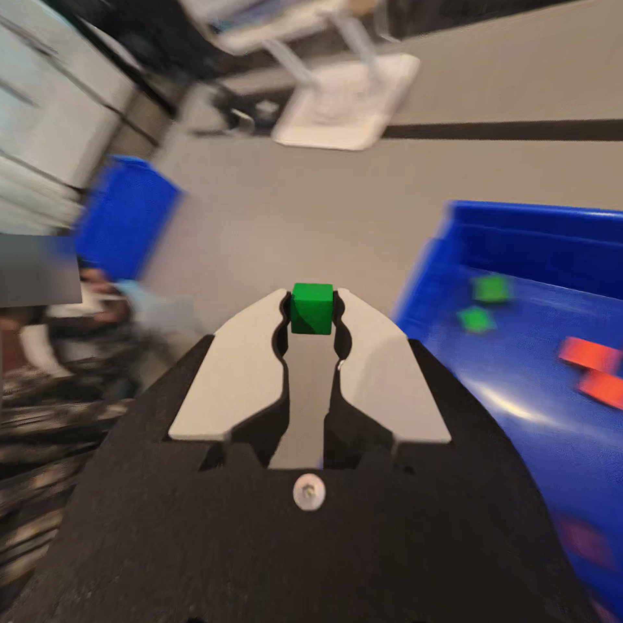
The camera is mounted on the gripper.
In this image, the depth of the point at [311, 18] is roughly 292 millimeters.
Checking the point at [428, 442] against the point at [443, 0], the one with less depth is the point at [428, 442].
The point at [596, 248] lies at a distance from the point at [204, 32] of about 585 millimeters.
Of the point at [596, 248] and the point at [94, 151], the one farther from the camera is the point at [94, 151].
The straight-line distance between the point at [311, 18] and the point at [443, 0] is 1763 millimeters.
The Euclidean distance from the point at [94, 151] to the point at [317, 125] measures 5028 millimeters.
Relative to the camera, the point at [317, 125] sits at a depth of 473 millimeters.
